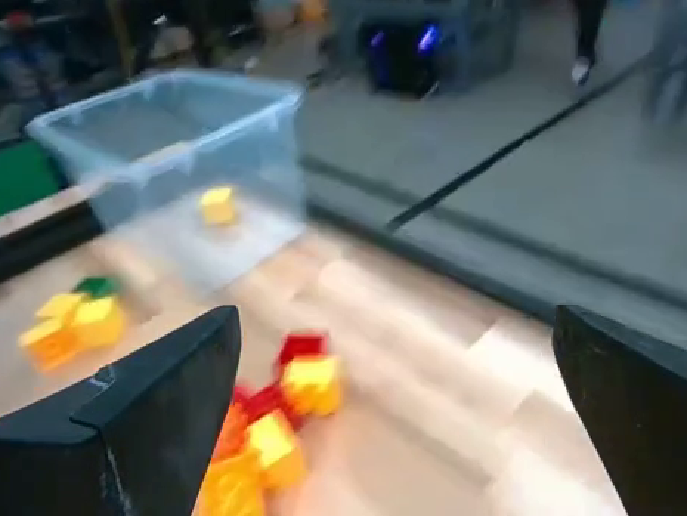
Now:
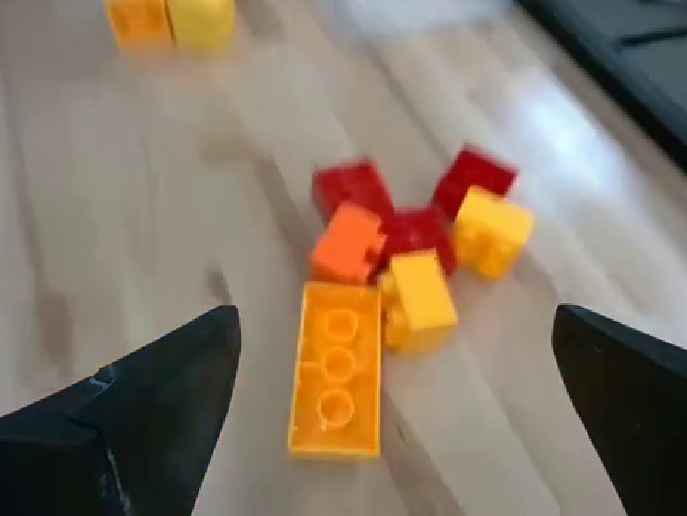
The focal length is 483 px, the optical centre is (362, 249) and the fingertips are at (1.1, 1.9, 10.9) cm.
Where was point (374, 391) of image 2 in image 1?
out of view
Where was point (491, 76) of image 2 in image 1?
[307, 276]
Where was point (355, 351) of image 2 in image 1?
[240, 498]
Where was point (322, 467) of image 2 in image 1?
out of view
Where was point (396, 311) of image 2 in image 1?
[256, 461]
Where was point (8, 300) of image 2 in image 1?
out of view
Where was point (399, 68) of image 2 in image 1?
[242, 298]
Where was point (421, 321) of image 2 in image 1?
[271, 459]
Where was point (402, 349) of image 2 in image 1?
[279, 487]
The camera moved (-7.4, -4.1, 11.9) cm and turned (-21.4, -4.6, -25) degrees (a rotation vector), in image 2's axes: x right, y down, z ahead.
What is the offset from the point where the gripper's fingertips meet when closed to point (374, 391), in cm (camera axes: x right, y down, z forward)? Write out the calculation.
Same point in image 1: out of view, so can't triangulate
Depth ≈ 17.6 cm
Right of the camera = (x - centre x) × depth / focal length = (374 - 362) × 17.6 / 483 = 0.4 cm
Down from the camera = (y - centre y) × depth / focal length = (391 - 249) × 17.6 / 483 = 5.2 cm
Offset = (right, down, depth) - fingertips = (0.4, 5.2, 17.6) - (1.1, 1.9, 10.9) = (-0.7, 3.3, 6.7) cm
If I closed now, would that point be between the fingertips? no
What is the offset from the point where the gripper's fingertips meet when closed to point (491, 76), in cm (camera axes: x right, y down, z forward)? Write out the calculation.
Same point in image 1: (307, 276)
Lens distortion: small
Corrected for the turn = (307, 276) rotated by (21.4, 4.6, 25) degrees = (377, 77)
Parallax in x = 377 - 491 = -114 px
Pixels from centre = 377 - 362 = 15 px
Depth = (focal length × move right - pixels from centre × move ahead) / parallax = (483 × (-7.4) - 15 × 11.9) / (-114) = (-3574.2 - 178.5) / (-114) = -3752.7 / (-114) = 32.9 cm
Right of the camera = (x - centre x) × depth / focal length = (491 - 362) × 32.9 / 483 = 8.8 cm
Down from the camera = (y - centre y) × depth / focal length = (76 - 249) × 32.9 / 483 = -11.8 cm
Offset = (right, down, depth) - fingertips = (8.8, -11.8, 32.9) - (1.1, 1.9, 10.9) = (7.7, -13.7, 22.0) cm
If I closed now, would that point be between the fingertips? no
